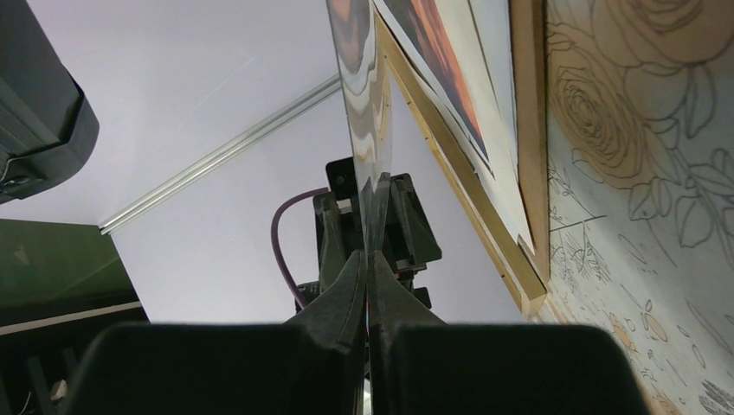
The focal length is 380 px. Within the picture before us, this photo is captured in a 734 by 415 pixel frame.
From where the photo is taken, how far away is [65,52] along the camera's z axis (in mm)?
524

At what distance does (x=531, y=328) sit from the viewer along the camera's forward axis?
34 millimetres

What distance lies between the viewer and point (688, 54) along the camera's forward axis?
0.05 m

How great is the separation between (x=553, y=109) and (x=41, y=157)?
15.0 cm

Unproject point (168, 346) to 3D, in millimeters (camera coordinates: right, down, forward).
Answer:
(-18, 12, 33)

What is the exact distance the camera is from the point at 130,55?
0.58m

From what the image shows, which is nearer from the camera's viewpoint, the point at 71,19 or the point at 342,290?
the point at 342,290

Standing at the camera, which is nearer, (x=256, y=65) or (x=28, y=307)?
(x=256, y=65)

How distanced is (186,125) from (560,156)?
84.9cm

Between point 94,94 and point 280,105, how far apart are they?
0.39 metres

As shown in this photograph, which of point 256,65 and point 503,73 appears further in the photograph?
point 256,65

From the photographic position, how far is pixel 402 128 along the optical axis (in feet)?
2.91

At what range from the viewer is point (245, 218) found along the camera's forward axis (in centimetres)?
97.1

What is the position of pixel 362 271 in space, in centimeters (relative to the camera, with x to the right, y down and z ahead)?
(-0.3, 1.9, 11.6)

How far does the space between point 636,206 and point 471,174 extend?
0.28 meters

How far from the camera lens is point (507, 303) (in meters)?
0.82

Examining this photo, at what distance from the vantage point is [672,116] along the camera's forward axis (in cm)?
6.0
